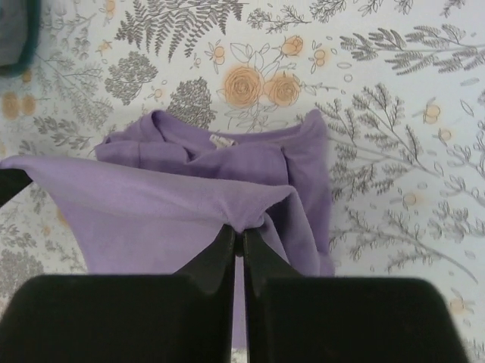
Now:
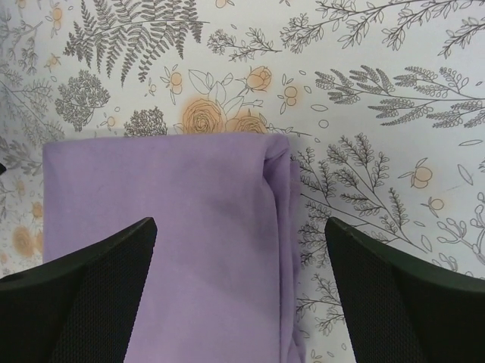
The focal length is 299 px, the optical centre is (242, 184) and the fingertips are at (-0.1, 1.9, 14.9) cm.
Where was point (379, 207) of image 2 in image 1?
[397, 143]
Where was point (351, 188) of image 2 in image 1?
[373, 129]
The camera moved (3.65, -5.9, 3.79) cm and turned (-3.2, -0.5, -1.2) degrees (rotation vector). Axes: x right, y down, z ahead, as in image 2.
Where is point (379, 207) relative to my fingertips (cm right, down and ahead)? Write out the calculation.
Same point in image 1: (397, 143)
Lens distortion: small
With the camera's turn undone = (397, 143) rotated by (3.2, 0.5, 1.2) degrees = (403, 129)
Shift in y = 129 - 207 = -78 px
Pixels from centre = 129 - 184 = -55 px
Depth = (focal length · move down - pixels from centre · move ahead) / shift = (299 · (-5.9) - (-55) · 3.79) / (-78) = (-1764.1 - (-208.45)) / (-78) = -1555.65 / (-78) = 19.9 cm
Right of the camera = (x - centre x) · depth / focal length = (379 - 242) · 19.9 / 299 = 9.1 cm
Down from the camera = (y - centre y) · depth / focal length = (207 - 184) · 19.9 / 299 = 1.5 cm
From the fingertips = (right, down, depth) - fingertips = (9.1, 1.5, 19.9) - (-0.1, 1.9, 14.9) = (9.2, -0.4, 5.0) cm
Between the fingers? no
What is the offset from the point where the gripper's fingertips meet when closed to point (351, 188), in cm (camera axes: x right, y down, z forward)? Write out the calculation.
Same point in image 1: (373, 129)
Lens distortion: small
With the camera's turn undone = (373, 129) rotated by (3.2, 0.5, 1.2) degrees = (379, 114)
Shift in y = 114 - 188 = -74 px
Pixels from centre = 114 - 184 = -70 px
Depth = (focal length · move down - pixels from centre · move ahead) / shift = (299 · (-5.9) - (-70) · 3.79) / (-74) = (-1764.1 - (-265.3)) / (-74) = -1498.8 / (-74) = 20.3 cm
Right of the camera = (x - centre x) · depth / focal length = (351 - 242) · 20.3 / 299 = 7.4 cm
Down from the camera = (y - centre y) · depth / focal length = (188 - 184) · 20.3 / 299 = 0.3 cm
From the fingertips = (right, down, depth) - fingertips = (7.4, 0.3, 20.3) - (-0.1, 1.9, 14.9) = (7.5, -1.6, 5.4) cm
Between the fingers? no
